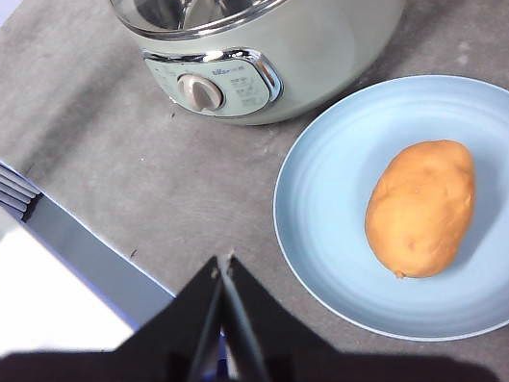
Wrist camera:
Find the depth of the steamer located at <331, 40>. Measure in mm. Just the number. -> 322
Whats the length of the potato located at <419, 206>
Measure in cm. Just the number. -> 9
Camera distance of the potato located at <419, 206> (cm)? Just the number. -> 27
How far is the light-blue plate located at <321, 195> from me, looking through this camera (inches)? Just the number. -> 14
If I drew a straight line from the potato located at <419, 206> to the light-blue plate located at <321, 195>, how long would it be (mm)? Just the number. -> 97
